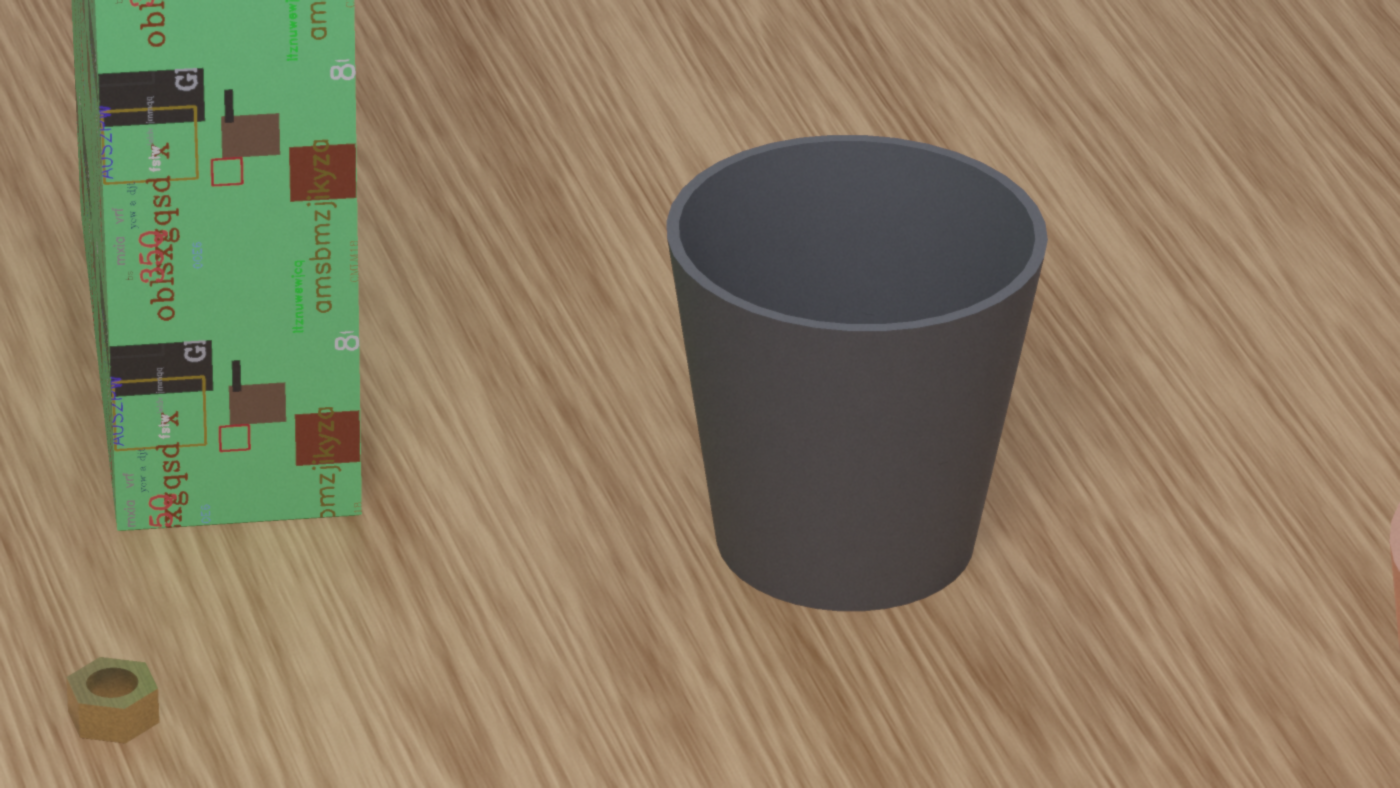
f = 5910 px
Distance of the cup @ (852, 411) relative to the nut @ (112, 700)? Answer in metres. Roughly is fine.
0.2 m

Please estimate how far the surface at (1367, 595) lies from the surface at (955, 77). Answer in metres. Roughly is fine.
0.3 m

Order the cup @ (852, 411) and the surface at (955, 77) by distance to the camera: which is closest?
the cup @ (852, 411)

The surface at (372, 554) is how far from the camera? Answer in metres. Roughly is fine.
1.5 m

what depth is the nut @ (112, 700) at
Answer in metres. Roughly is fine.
1.4 m

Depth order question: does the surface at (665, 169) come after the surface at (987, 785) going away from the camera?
yes

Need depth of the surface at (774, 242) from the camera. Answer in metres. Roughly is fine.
1.5 m

